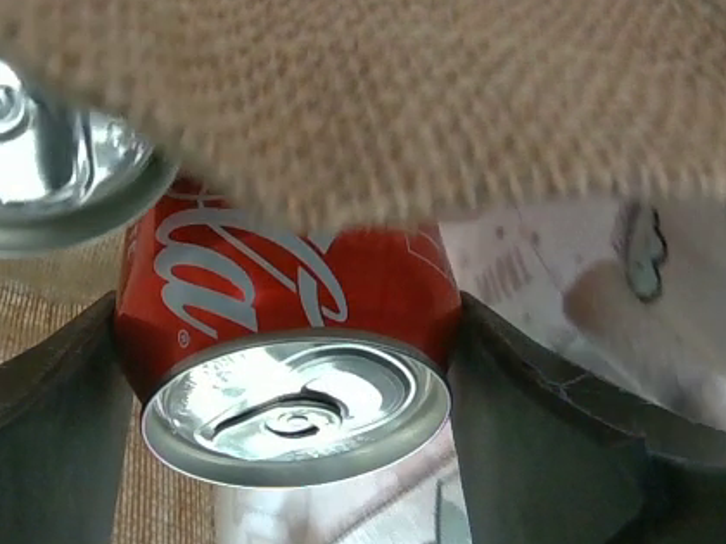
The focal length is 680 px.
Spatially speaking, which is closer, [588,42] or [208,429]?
[588,42]

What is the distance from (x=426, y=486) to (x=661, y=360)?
0.238 ft

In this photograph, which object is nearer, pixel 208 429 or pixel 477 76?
pixel 477 76

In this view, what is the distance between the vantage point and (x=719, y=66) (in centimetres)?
7.5

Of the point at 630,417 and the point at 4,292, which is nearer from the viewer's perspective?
the point at 630,417

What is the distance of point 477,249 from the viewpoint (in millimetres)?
149

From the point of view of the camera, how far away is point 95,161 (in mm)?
91

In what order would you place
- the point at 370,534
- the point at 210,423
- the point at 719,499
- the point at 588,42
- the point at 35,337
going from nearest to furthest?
the point at 719,499 < the point at 588,42 < the point at 210,423 < the point at 370,534 < the point at 35,337

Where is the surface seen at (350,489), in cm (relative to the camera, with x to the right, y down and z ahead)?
(-0.4, 5.4, 17.0)

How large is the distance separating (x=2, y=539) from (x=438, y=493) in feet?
0.326

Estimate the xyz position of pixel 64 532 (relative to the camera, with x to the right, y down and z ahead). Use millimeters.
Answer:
(-43, 38, 95)

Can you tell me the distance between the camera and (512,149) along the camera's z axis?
57mm

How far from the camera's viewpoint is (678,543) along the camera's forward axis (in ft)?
0.203

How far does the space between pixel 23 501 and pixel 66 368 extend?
0.072 feet

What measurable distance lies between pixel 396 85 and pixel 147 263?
0.224ft

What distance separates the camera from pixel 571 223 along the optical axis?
0.115m

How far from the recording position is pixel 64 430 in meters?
0.093

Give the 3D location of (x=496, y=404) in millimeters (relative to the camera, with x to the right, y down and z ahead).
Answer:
(21, 21, 111)

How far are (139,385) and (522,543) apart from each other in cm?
6.5

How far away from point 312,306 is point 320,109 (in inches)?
2.12

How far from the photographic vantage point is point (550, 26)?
0.251 ft

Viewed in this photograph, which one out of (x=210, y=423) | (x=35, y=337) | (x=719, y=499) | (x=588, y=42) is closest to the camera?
(x=719, y=499)

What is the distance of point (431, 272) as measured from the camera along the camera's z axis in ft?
0.397
